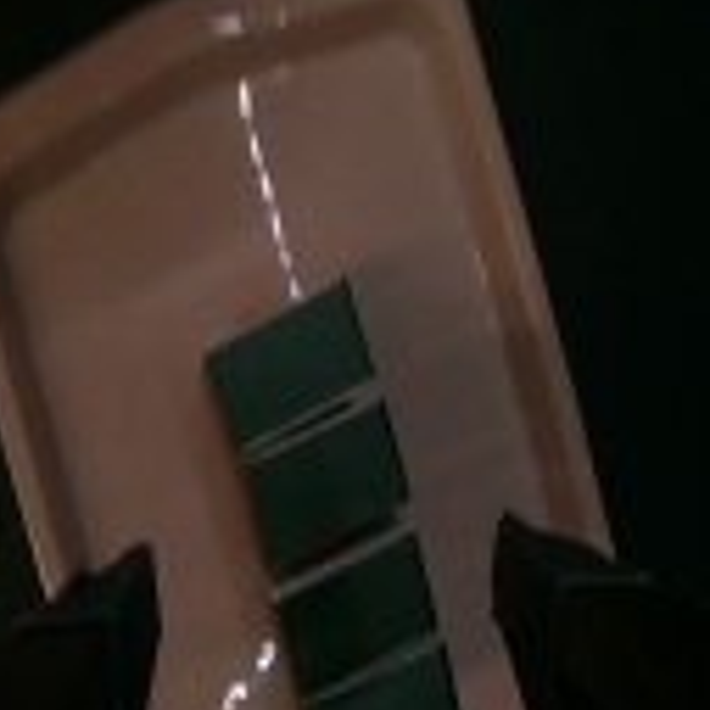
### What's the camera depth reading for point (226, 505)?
I'd say 9.0 inches.

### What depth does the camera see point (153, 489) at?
Point (153, 489) sits about 8.8 inches away.

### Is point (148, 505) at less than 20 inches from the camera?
yes

